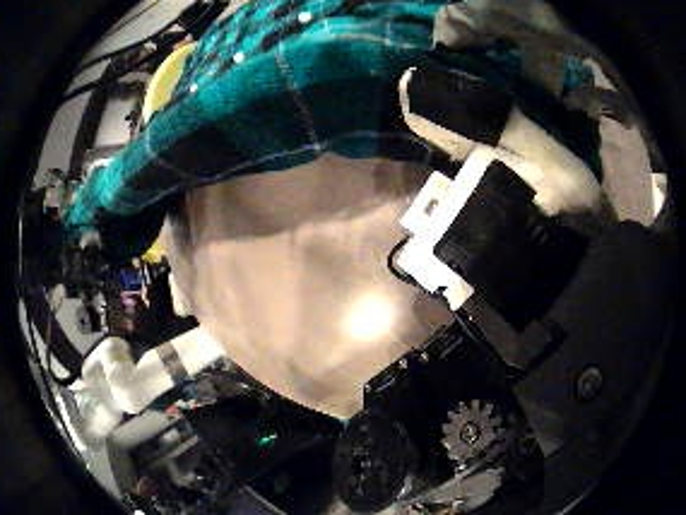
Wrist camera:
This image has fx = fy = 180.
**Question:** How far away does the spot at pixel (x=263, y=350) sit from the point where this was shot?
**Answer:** 7 in from the camera.

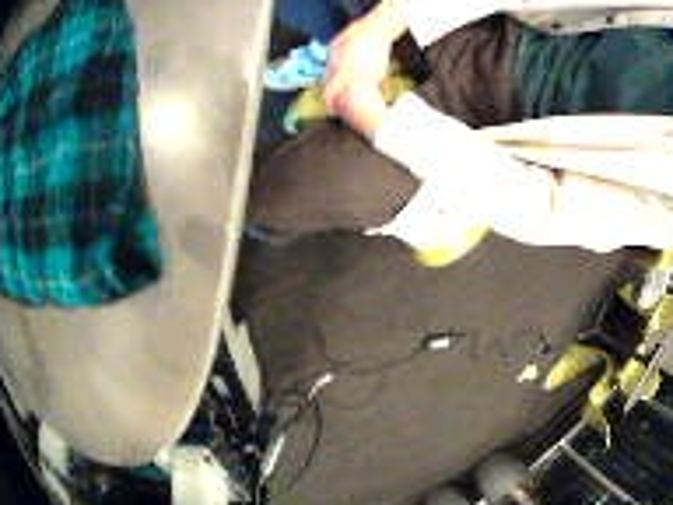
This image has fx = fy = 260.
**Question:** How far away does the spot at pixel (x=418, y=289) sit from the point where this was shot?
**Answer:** 45 in from the camera.

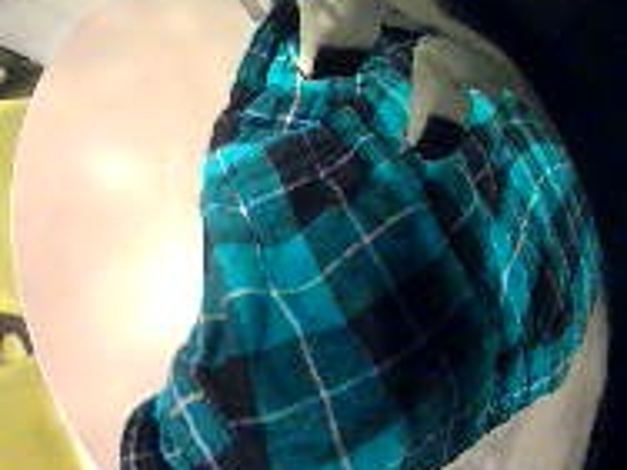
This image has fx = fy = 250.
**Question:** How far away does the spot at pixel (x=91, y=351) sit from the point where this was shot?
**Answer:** 5 in from the camera.

